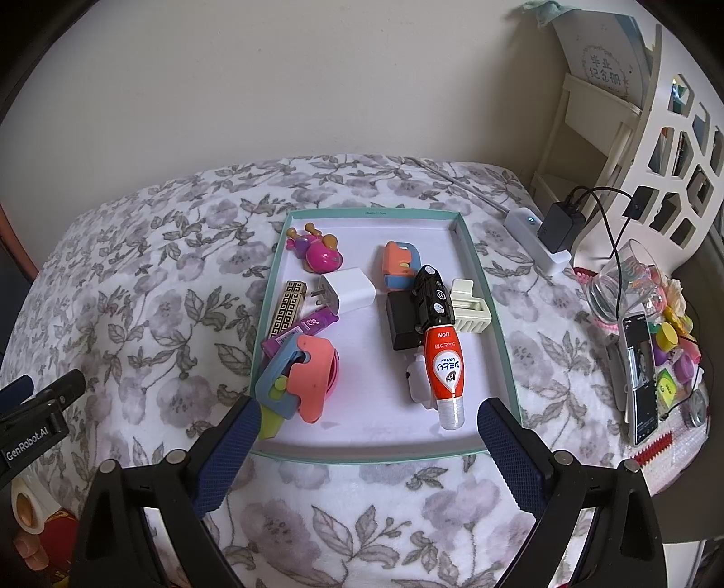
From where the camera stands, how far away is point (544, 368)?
0.847ft

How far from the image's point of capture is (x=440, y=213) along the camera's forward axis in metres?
0.35

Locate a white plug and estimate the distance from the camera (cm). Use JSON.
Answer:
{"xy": [348, 290], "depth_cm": 26.3}

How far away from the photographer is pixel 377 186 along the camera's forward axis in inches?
16.58

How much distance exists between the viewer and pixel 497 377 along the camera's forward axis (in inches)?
9.74

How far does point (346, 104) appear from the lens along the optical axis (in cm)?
42.2

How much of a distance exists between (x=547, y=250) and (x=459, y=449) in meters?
0.29

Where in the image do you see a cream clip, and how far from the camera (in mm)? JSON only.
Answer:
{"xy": [471, 305], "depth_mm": 280}

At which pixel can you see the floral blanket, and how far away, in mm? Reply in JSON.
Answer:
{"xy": [135, 290], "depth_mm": 310}

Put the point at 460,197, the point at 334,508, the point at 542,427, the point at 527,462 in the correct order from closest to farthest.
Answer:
the point at 527,462, the point at 334,508, the point at 542,427, the point at 460,197

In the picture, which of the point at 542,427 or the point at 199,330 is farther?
the point at 199,330

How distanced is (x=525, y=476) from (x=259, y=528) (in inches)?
8.67

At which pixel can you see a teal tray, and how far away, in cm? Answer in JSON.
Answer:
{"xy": [483, 286], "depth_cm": 28.4}

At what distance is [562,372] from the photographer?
25.5 centimetres

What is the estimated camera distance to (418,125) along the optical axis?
0.46 meters

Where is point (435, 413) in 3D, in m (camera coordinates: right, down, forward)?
(0.061, 0.085, 0.235)

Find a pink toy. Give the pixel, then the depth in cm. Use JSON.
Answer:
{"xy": [319, 255], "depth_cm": 28.9}

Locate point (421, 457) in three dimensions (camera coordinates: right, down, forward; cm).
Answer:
(4.3, 10.9, 19.5)

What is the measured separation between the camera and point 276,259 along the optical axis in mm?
296

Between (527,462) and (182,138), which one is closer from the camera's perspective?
(527,462)

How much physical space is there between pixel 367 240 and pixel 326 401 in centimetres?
20.8

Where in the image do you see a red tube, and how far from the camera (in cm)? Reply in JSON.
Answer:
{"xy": [445, 362], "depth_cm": 18.8}

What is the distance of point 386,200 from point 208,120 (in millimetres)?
440
